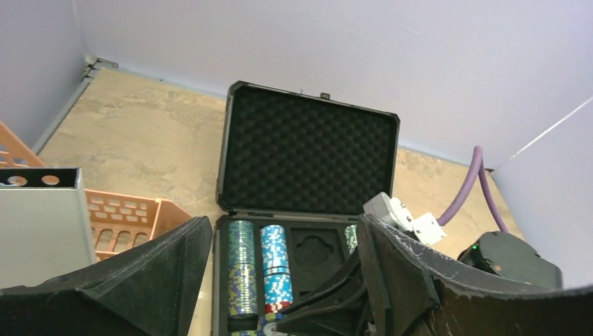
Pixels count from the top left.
Who's farther from the camera here, pixel <330, 156> or pixel <469, 227>? Reply in plain English.
Pixel <469, 227> lies farther out.
Find the real distance, not the image one, between pixel <259, 78> and pixel <494, 68>. Give it in cm. Roughly is fine. Reply in plain English.
Looks like 55 centimetres.
depth of pixel <494, 68>
Give it in cm. Roughly is fine. Reply in plain English.
The camera is 70 centimetres from pixel <494, 68>.
Of the two, pixel <240, 270> and pixel <259, 78>, which one is farther back? Reply in plain English.
Pixel <259, 78> is the farther one.
